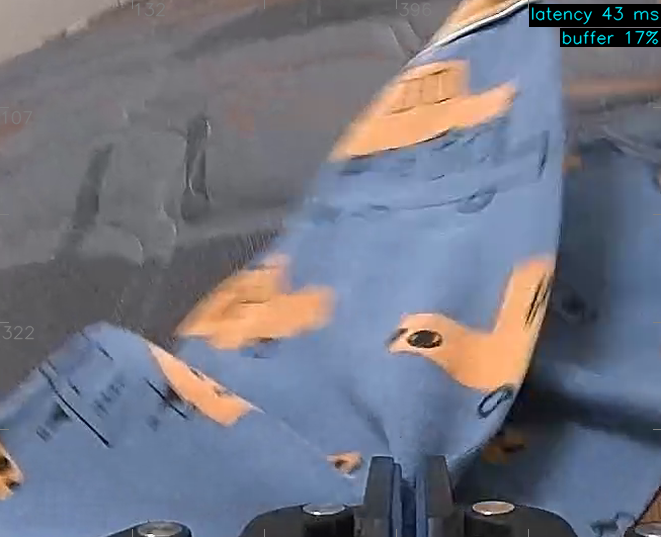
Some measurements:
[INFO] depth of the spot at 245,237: 14.2 inches.
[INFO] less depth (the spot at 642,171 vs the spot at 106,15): The spot at 642,171.
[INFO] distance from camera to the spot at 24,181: 22.8 inches.
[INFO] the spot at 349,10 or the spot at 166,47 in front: The spot at 349,10.
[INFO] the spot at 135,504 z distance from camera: 8.0 inches.
